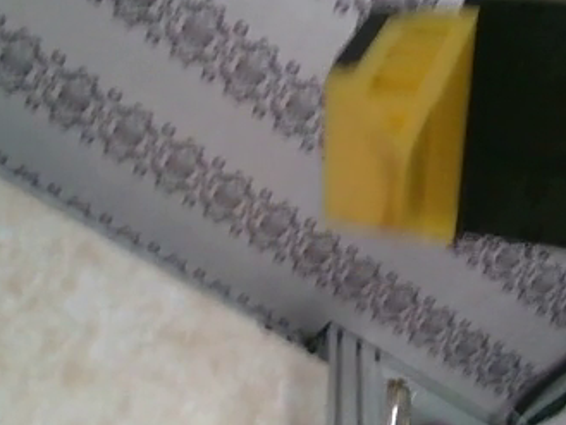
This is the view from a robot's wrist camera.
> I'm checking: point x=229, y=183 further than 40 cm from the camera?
Yep
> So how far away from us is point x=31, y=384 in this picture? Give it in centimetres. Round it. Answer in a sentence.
Along the camera's viewing axis, point x=31, y=384 is 53 cm out.
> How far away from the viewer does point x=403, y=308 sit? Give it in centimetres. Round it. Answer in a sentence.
The camera sees point x=403, y=308 at a depth of 81 cm.
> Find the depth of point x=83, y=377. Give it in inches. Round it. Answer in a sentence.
The camera sees point x=83, y=377 at a depth of 22 in.
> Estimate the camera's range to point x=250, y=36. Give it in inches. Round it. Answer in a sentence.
Seen from the camera, point x=250, y=36 lies at a depth of 26 in.
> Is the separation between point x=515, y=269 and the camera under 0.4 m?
Nope
